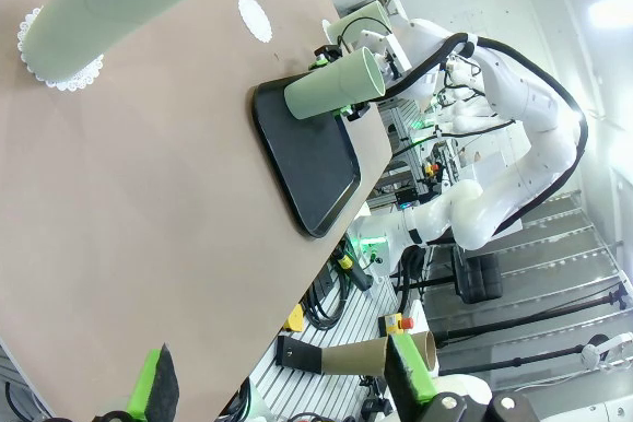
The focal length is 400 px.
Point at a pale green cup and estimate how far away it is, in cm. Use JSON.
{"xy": [351, 80], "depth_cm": 58.2}
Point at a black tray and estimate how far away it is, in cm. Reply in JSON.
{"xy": [312, 153], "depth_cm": 70.8}
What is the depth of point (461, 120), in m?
2.78
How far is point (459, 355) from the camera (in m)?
3.51
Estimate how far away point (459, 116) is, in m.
2.86
